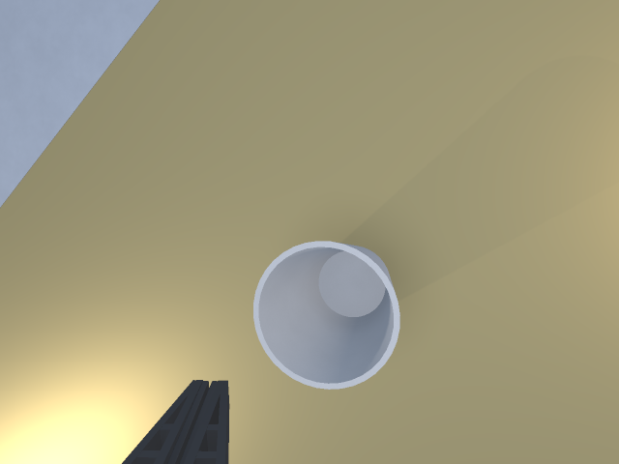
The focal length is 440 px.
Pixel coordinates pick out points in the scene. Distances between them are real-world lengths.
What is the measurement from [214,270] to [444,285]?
0.167 metres

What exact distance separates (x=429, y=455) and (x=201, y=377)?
6.94 inches

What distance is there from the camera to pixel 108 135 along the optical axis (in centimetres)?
35.0

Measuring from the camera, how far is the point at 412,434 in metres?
0.305

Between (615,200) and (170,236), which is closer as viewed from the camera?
(615,200)

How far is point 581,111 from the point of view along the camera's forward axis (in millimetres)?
265

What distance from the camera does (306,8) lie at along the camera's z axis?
0.303 metres

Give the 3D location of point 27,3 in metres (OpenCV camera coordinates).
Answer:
(-0.732, -0.594, 1.145)

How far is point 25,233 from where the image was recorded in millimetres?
377

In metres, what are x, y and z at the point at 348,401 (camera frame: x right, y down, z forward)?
(0.028, 0.121, 0.315)

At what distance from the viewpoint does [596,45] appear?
0.261m

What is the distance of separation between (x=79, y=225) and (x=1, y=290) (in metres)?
0.103

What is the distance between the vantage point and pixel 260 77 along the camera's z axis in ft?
1.032

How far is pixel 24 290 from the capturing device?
0.382 meters

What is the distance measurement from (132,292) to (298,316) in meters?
0.159

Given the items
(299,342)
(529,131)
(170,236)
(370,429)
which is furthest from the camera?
(170,236)

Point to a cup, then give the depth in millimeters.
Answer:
[327,314], 299 millimeters

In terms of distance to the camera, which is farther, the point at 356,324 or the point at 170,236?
the point at 170,236
